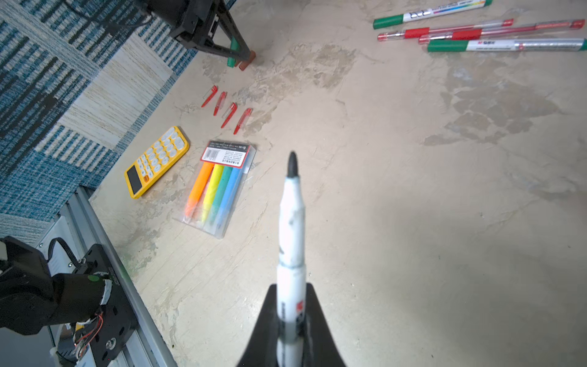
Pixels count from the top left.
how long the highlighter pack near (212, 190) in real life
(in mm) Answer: approx. 132 millimeters
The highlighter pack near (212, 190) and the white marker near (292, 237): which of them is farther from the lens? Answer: the highlighter pack
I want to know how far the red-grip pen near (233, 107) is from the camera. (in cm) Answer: approx. 38.7 centimeters
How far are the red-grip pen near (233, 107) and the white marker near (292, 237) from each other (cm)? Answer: approx. 36.8 centimeters
